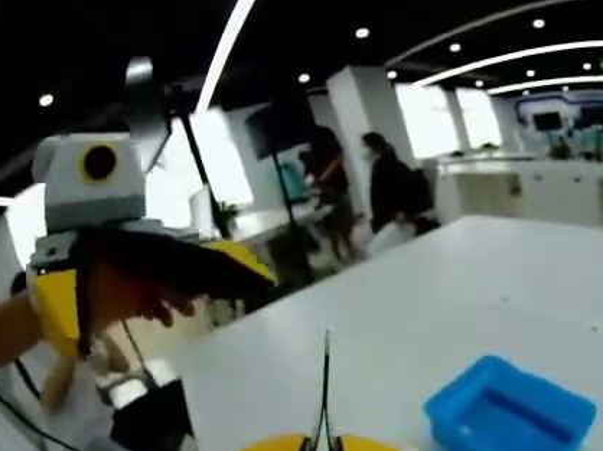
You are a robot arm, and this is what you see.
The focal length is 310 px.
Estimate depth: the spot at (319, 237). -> 2.47 m.
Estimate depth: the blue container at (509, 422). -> 0.23 m.
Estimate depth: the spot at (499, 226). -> 0.89 m.
